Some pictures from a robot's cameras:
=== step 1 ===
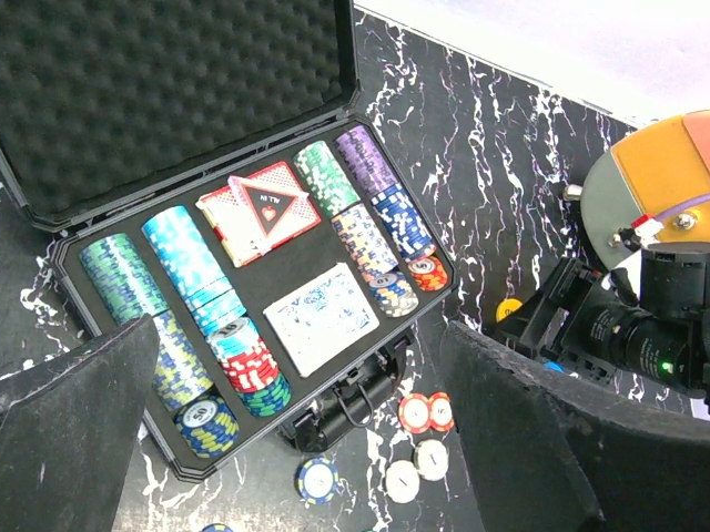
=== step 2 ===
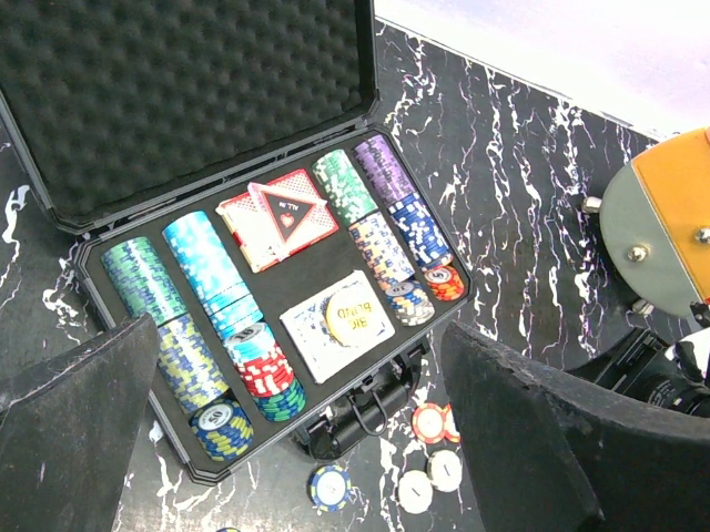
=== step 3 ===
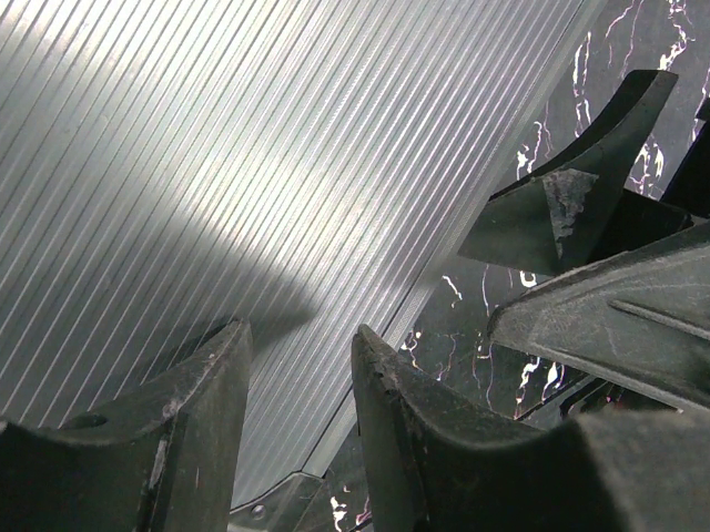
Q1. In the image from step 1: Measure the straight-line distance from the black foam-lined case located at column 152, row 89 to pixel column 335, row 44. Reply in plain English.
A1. As the crow flies, the black foam-lined case located at column 152, row 89 to pixel column 335, row 44 is 7.6 inches.

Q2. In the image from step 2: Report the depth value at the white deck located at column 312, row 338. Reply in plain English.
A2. Relative to the camera, the white deck located at column 312, row 338 sits at a depth of 15.8 inches.

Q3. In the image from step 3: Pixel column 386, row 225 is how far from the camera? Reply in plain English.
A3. Looking through the camera, pixel column 386, row 225 is about 6.5 inches away.

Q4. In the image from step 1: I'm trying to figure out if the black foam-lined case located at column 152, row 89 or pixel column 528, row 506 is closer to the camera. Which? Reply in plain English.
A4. Comparing the black foam-lined case located at column 152, row 89 and pixel column 528, row 506, the smaller distance from the camera belongs to pixel column 528, row 506.

